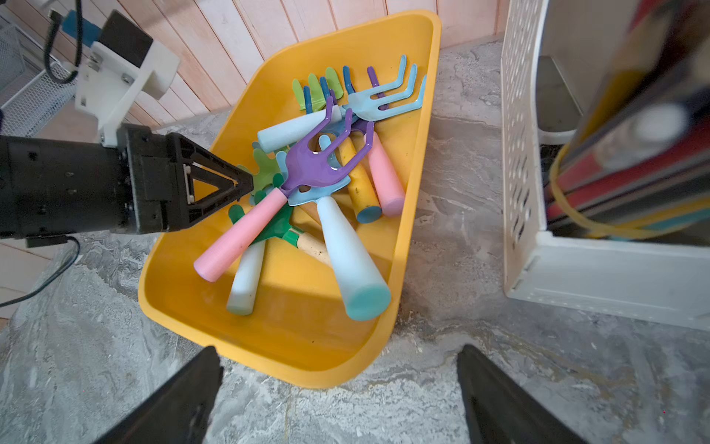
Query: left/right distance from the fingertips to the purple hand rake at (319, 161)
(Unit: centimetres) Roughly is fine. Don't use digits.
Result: Left by two centimetres
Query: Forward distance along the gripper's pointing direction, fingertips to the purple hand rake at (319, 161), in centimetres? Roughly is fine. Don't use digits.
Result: Eighteen centimetres
